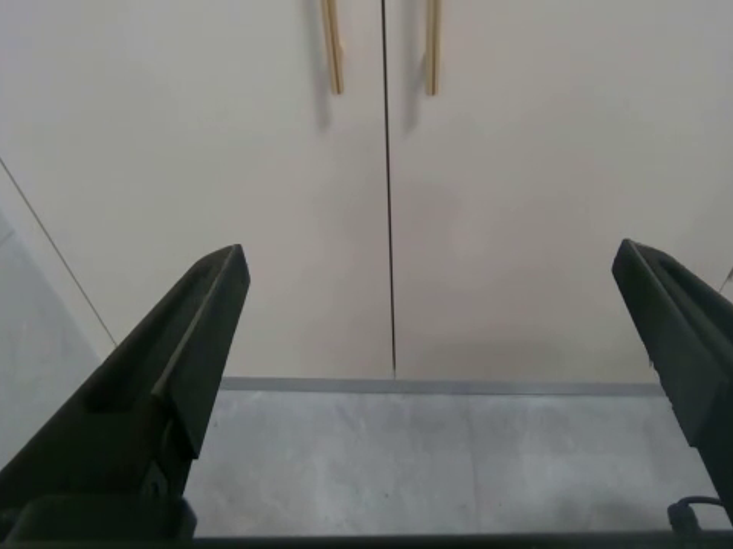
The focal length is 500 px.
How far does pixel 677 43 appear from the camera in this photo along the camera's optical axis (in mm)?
392

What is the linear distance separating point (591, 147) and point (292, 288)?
371 mm

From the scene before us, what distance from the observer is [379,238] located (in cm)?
55.6

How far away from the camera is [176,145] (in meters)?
0.496

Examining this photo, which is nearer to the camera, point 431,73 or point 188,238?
point 431,73

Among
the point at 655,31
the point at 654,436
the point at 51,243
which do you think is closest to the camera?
the point at 655,31

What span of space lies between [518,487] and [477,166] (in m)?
0.491

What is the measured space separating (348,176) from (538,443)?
53.0cm

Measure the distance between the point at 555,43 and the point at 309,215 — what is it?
0.288 m

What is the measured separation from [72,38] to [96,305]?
13.80 inches

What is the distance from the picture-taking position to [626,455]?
2.411 ft

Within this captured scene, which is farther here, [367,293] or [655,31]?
[367,293]

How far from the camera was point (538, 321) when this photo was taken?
62.9 cm

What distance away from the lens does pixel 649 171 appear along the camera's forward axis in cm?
47.2

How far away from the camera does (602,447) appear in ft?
2.454

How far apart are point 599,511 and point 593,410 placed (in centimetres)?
16.9

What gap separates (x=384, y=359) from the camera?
0.702 m

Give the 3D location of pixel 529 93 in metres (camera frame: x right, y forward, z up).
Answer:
(0.144, 0.431, 0.160)

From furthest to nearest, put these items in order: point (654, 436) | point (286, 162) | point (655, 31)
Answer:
point (654, 436)
point (286, 162)
point (655, 31)

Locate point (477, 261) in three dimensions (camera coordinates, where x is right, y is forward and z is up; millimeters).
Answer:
(129, 568, 15)

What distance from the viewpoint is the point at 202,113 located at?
471 millimetres

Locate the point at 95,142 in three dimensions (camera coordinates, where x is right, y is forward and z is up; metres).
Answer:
(-0.264, 0.501, 0.129)
